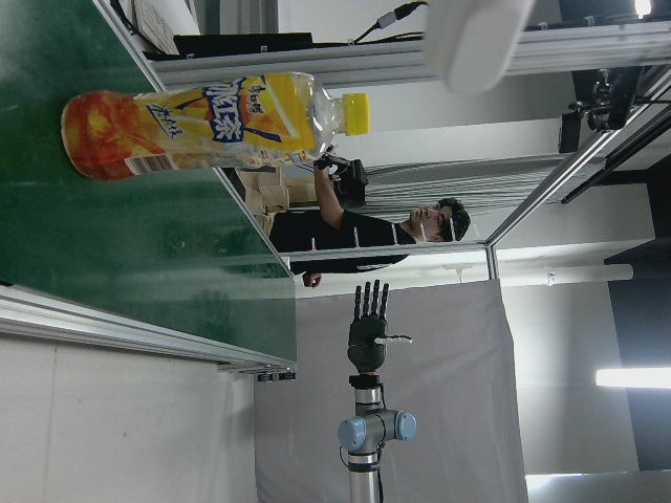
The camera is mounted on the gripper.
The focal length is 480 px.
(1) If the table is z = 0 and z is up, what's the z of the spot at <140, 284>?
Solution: Around 0.0 centimeters.
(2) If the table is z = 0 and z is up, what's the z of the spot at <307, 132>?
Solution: Around 17.7 centimeters.
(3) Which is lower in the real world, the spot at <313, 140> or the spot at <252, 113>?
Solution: The spot at <252, 113>.
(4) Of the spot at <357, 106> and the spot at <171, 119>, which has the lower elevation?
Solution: The spot at <171, 119>.
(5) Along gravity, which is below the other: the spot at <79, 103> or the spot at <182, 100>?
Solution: The spot at <79, 103>.
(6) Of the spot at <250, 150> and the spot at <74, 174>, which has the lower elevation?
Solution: The spot at <74, 174>.
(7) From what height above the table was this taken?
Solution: Around 20.3 centimeters.
